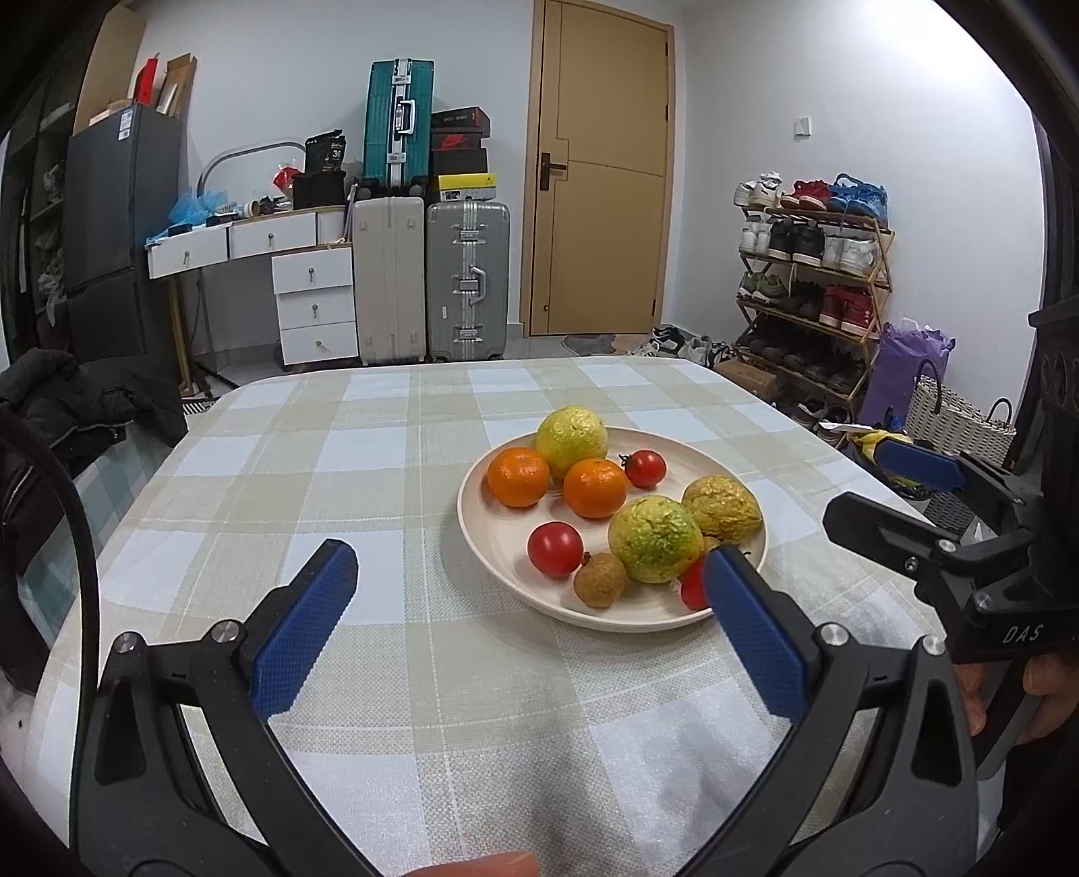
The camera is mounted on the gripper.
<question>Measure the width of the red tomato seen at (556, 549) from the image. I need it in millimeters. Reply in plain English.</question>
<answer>The width of the red tomato seen at (556, 549) is 33 millimeters.</answer>
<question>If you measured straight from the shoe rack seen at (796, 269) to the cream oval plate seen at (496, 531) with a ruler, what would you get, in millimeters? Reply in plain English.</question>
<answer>A string stretched from the shoe rack seen at (796, 269) to the cream oval plate seen at (496, 531) would measure 1837 millimeters.</answer>
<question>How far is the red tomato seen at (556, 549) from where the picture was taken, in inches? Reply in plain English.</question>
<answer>The z-distance from the camera to the red tomato seen at (556, 549) is 9 inches.</answer>
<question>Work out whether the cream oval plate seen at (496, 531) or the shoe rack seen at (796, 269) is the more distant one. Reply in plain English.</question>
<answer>As for the cream oval plate seen at (496, 531) and the shoe rack seen at (796, 269), the farther away is the shoe rack.</answer>
